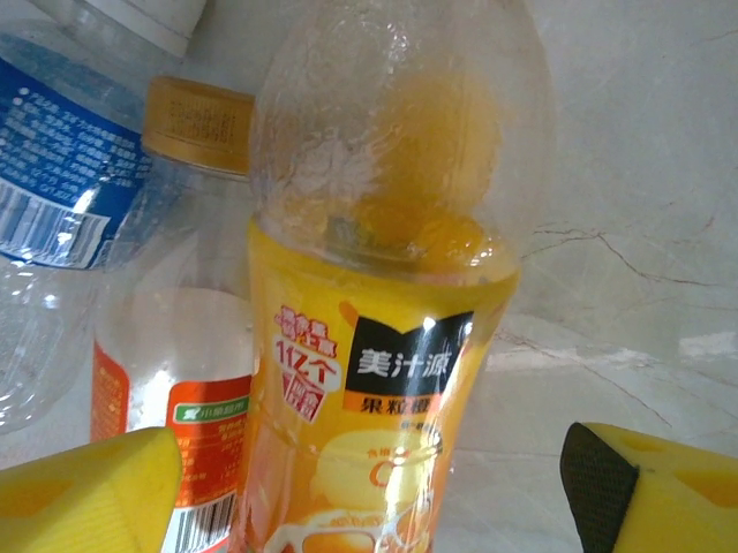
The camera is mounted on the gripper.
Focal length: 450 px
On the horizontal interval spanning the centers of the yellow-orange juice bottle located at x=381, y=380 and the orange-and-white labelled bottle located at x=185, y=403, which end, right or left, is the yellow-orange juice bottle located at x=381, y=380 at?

right

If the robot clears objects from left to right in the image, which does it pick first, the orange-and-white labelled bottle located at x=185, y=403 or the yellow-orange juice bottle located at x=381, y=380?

the orange-and-white labelled bottle

